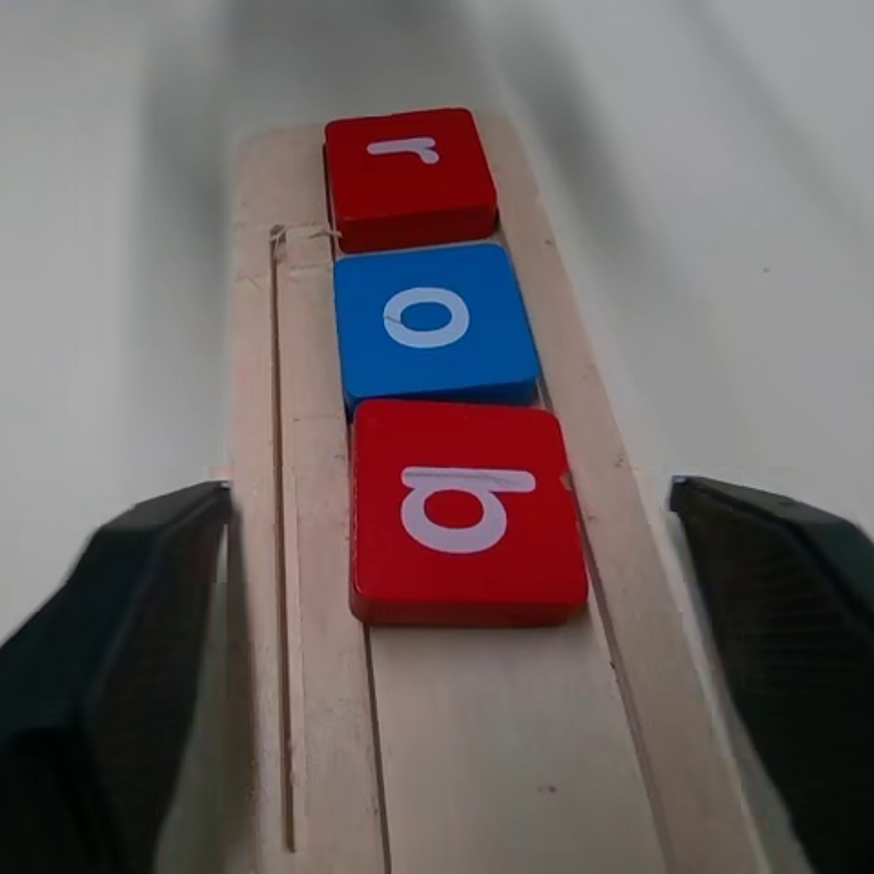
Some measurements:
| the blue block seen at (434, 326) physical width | 29 millimetres. |
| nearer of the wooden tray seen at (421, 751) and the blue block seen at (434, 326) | The wooden tray. |
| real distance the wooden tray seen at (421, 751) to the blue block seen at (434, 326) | 60 millimetres. |
